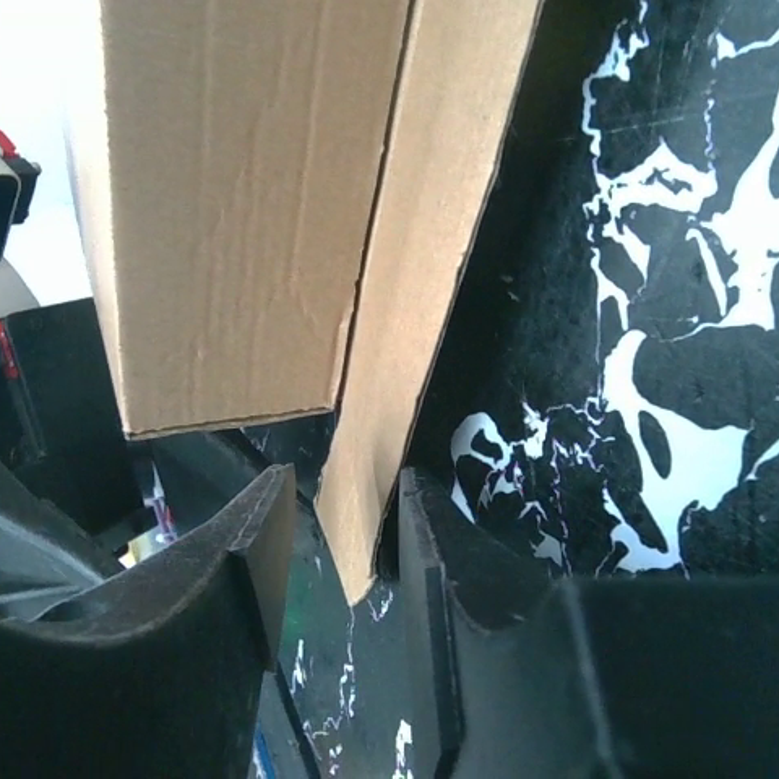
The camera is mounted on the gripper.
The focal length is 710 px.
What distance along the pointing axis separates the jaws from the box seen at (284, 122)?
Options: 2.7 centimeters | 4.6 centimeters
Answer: 4.6 centimeters
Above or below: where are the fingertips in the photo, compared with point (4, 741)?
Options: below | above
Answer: above
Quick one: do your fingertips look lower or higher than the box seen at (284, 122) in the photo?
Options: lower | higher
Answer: lower
